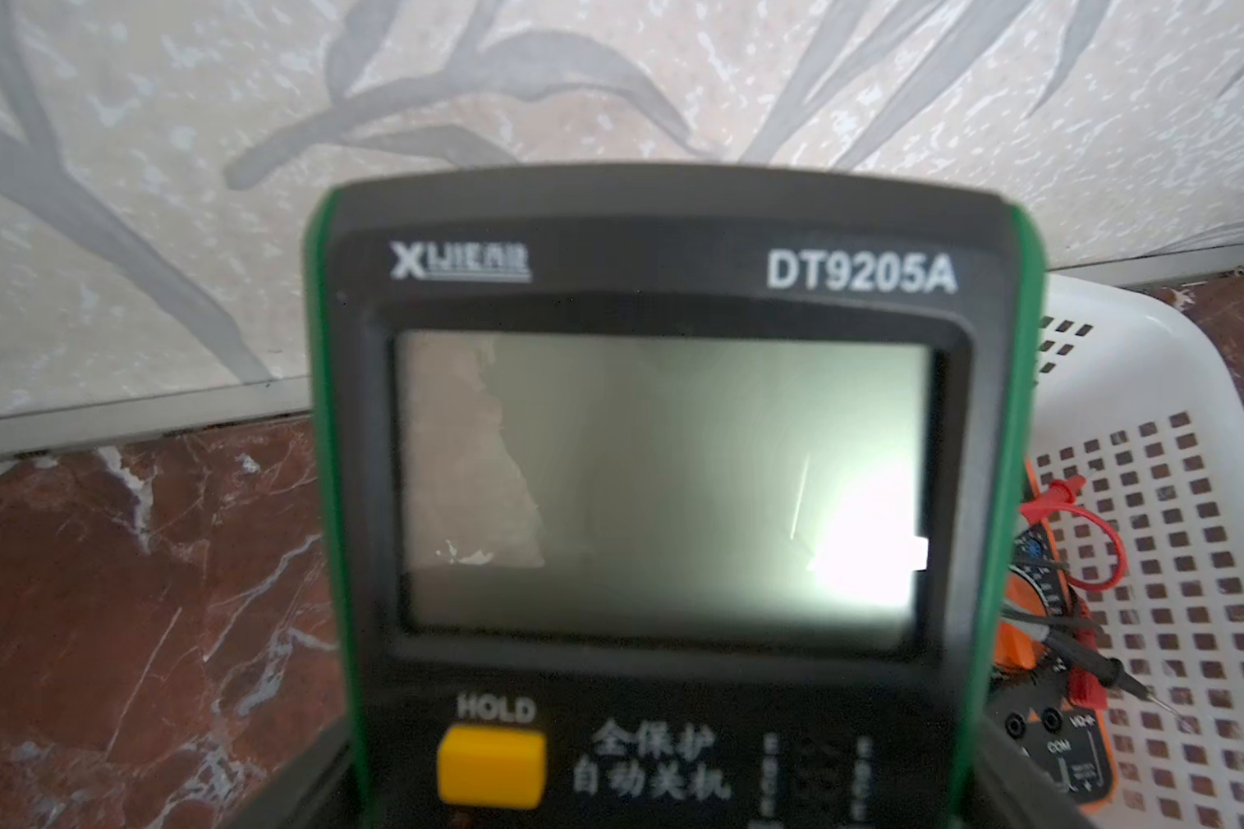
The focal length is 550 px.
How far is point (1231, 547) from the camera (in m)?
0.238
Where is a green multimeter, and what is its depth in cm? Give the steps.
Location: (671, 387)
Edge pixels: (326, 524), (1012, 524)
Size in the image = 1012 - 326 = 686 px
Real size: about 8.3 cm
Distance from the camera = focal length * real size / size in the image = 550 * 8.3 / 686 = 6.7 cm
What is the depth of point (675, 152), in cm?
26.6
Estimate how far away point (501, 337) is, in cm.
6.5
